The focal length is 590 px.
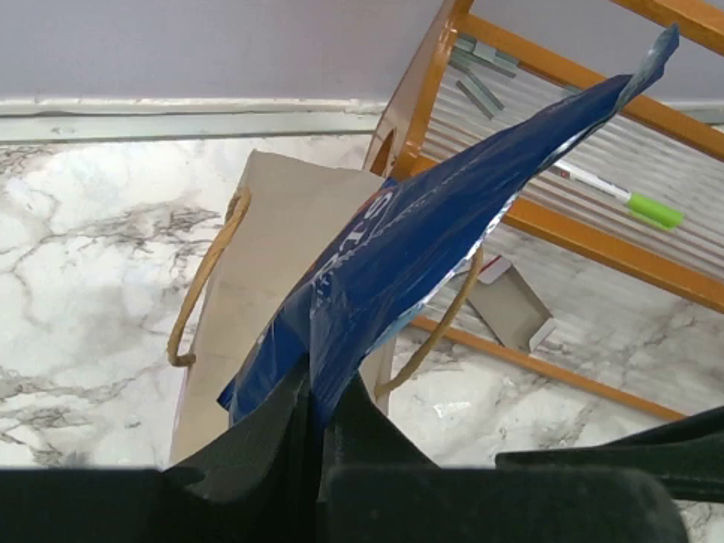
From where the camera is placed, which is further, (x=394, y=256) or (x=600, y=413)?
(x=600, y=413)

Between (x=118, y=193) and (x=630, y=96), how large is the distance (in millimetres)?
436

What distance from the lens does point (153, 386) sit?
0.427m

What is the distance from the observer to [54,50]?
43.6 cm

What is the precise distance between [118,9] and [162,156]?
0.383 ft

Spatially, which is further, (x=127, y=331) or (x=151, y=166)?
(x=151, y=166)

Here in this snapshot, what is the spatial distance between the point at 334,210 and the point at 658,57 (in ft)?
0.691

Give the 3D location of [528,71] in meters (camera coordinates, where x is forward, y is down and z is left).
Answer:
(0.418, -0.141, -0.117)

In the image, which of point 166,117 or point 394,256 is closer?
point 394,256

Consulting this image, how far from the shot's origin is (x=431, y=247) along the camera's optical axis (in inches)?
4.13

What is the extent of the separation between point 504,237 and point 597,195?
0.164 metres

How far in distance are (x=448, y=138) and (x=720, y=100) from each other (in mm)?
511

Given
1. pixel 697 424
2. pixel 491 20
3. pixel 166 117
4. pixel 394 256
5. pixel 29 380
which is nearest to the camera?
pixel 394 256

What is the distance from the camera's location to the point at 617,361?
54.5 cm

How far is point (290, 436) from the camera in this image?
89 millimetres

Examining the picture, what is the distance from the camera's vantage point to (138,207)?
469 millimetres

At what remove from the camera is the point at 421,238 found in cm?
10.7

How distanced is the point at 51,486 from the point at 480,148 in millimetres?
100

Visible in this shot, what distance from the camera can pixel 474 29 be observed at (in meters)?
0.407

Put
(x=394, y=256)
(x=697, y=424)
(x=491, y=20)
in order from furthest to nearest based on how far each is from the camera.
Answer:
1. (x=491, y=20)
2. (x=697, y=424)
3. (x=394, y=256)

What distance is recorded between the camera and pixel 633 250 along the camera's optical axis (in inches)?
15.24

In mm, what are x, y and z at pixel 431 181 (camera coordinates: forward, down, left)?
(118, -18, -14)

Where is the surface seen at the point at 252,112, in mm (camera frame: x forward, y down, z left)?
(531, -143, 99)
